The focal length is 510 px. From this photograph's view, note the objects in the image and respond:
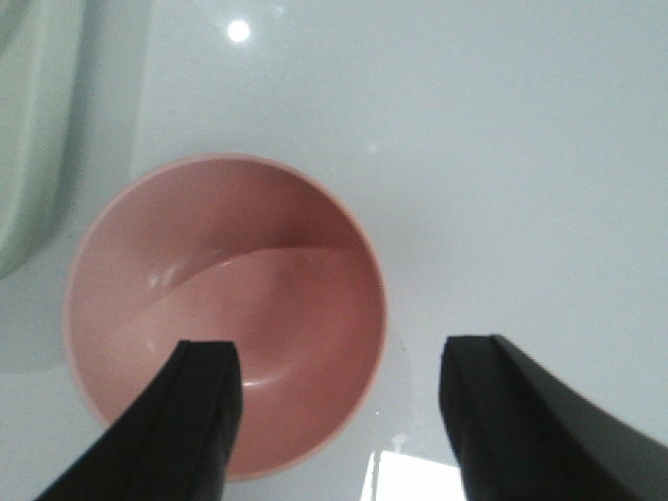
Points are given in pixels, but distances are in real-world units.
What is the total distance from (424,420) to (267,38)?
0.222 m

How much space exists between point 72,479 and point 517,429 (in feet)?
0.224

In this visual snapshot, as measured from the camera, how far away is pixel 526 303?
0.268 m

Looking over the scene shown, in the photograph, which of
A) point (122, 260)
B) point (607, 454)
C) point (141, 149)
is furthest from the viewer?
point (141, 149)

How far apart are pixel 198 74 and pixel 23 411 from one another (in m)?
0.200

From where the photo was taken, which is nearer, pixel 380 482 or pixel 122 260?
pixel 122 260

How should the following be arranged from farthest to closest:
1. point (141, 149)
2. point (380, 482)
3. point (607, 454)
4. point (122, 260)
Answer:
1. point (141, 149)
2. point (380, 482)
3. point (122, 260)
4. point (607, 454)

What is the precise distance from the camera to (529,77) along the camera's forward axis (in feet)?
0.932

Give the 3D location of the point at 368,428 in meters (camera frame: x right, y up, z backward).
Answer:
(0.019, -0.097, -0.262)

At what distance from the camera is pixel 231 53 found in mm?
288

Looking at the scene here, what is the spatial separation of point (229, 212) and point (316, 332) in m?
0.072

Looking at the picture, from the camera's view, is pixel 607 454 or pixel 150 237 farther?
pixel 150 237

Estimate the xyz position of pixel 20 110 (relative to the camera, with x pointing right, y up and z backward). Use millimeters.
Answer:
(-134, 55, -224)

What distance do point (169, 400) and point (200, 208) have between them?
0.155 m

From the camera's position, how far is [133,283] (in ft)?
0.786

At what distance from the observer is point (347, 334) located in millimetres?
247

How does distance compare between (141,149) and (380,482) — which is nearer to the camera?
(380,482)

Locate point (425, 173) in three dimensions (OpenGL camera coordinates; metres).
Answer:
(0.051, 0.035, -0.276)

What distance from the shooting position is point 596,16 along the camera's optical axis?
11.32 inches

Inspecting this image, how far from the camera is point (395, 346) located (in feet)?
0.873

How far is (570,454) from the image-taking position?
7.5 cm

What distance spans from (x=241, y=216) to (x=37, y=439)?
0.517ft

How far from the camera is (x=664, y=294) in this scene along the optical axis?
0.268 m
